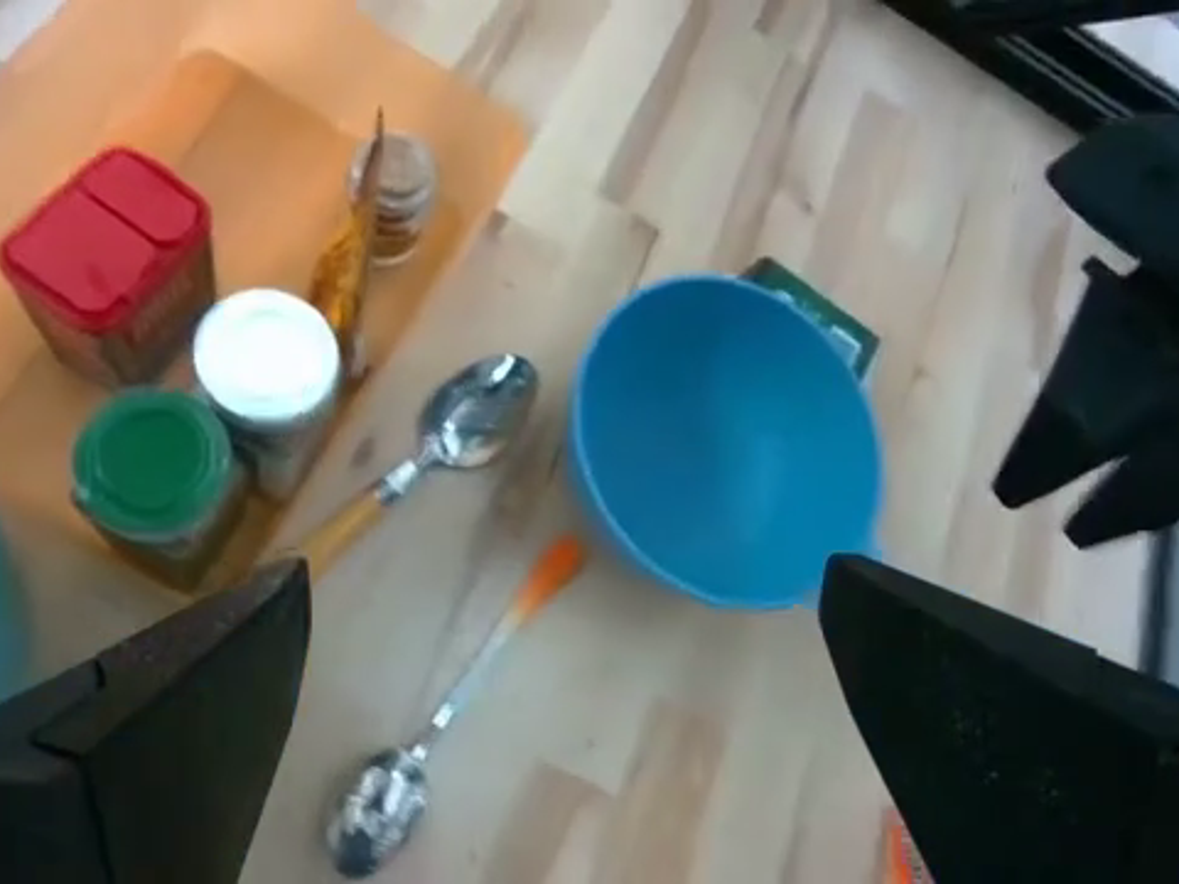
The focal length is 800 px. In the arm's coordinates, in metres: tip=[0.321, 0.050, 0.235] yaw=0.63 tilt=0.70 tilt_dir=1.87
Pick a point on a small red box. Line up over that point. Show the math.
Small red box: pixel (104, 259)
Where the gripper would land: (367, 664)
Offset right in the image ≈ -0.106 m
Offset up in the image ≈ 0.129 m
Image right, in the arm's axes = (cos(yaw), sin(yaw)) = (cos(0.63), sin(0.63)) = (0.808, 0.589)
Image up, in the arm's axes = (-sin(yaw), cos(yaw)) = (-0.589, 0.808)
Move = offset right * image right + offset up * image up = -0.106 * (0.808, 0.589) + 0.129 * (-0.589, 0.808) = (-0.162, 0.042) m
Target = tip + move = (0.321, 0.050) + (-0.162, 0.042) = (0.159, 0.092) m
Distance to move = sqrt((-0.162)^2 + 0.042^2) = 0.167 m
Lined up to begin with (within 0.02 m)? 0.167 >= 0.02, so no
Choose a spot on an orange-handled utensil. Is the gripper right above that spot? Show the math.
Orange-handled utensil: pixel (377, 811)
Where the gripper would land: (367, 664)
Offset right in the image ≈ 0.003 m
Offset up in the image ≈ -0.055 m
Image right, in the arm's axes = (cos(yaw), sin(yaw)) = (cos(0.63), sin(0.63)) = (0.808, 0.589)
Image up, in the arm's axes = (-sin(yaw), cos(yaw)) = (-0.589, 0.808)
Move = offset right * image right + offset up * image up = 0.003 * (0.808, 0.589) + (-0.055) * (-0.589, 0.808) = (0.035, -0.043) m
Target = tip + move = (0.321, 0.050) + (0.035, -0.043) = (0.356, 0.007) m
Distance to move = sqrt(0.035^2 + (-0.043)^2) = 0.055 m
Lined up (within 0.02 m)? 0.055 >= 0.02, so no
